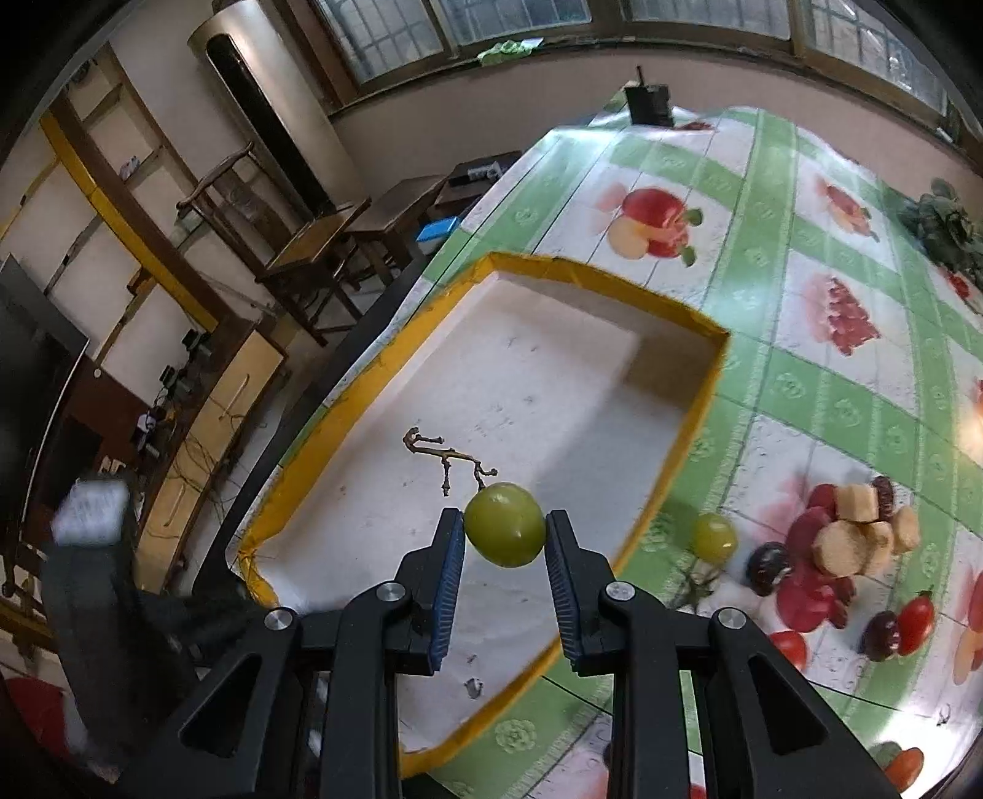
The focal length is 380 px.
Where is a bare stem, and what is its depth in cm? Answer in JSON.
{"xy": [411, 439], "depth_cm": 25.0}
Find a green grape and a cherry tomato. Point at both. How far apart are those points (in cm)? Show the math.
Green grape: pixel (503, 517), depth ≈ 11.0 cm
Cherry tomato: pixel (786, 641), depth ≈ 11.6 cm
Difference in the image plane ≈ 15.3 cm
Depth difference = 11.6 - 11.0 = 0.6 cm
Straight-line distance = sqrt(difference in the image plane^2 + depth difference^2) = sqrt(15.3^2 + 0.6^2) = 15.3 cm
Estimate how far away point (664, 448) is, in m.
0.201
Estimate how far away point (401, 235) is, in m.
1.114
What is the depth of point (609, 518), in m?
0.193
